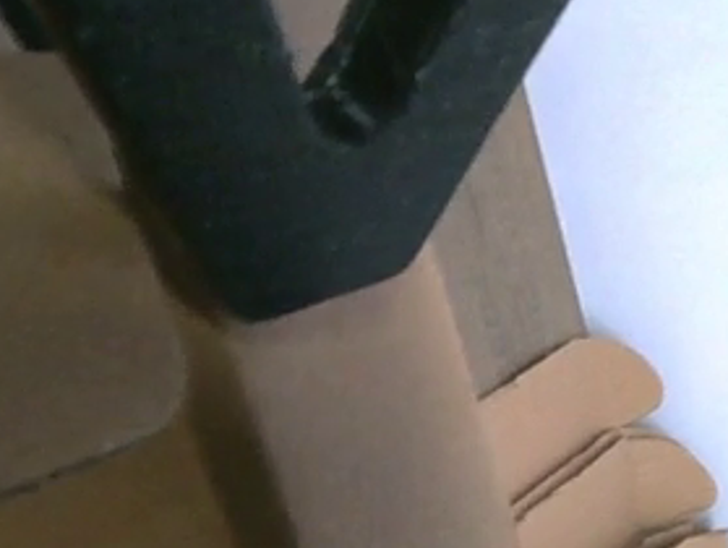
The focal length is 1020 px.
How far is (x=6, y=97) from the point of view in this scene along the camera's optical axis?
0.207 feet

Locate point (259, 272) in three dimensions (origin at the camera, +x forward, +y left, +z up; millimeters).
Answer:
(66, 7, 0)

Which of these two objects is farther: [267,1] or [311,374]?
[311,374]

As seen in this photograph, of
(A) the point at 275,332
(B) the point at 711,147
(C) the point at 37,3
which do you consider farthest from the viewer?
(B) the point at 711,147

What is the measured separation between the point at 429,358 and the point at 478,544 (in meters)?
0.017

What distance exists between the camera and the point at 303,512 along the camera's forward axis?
7.4 cm

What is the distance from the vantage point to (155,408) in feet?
0.218

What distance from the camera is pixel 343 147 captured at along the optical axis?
0.201 ft

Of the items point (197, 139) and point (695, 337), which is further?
point (695, 337)

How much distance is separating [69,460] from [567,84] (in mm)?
555

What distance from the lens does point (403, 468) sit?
82 mm

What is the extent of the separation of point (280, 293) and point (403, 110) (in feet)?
0.050

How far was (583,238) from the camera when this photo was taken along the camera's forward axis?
601mm

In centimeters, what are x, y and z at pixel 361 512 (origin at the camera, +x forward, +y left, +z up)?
(7.8, 0.0, -1.9)

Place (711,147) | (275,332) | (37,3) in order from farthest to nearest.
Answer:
(711,147)
(275,332)
(37,3)

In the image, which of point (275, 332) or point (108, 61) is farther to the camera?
point (275, 332)

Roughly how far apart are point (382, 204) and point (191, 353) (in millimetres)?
17

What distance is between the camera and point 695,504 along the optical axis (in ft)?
1.874

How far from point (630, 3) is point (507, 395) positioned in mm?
230

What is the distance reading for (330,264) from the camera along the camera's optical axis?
0.227 feet

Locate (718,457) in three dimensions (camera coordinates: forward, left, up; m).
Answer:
(0.581, -0.205, -0.106)

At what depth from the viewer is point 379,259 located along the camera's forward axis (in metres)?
0.072
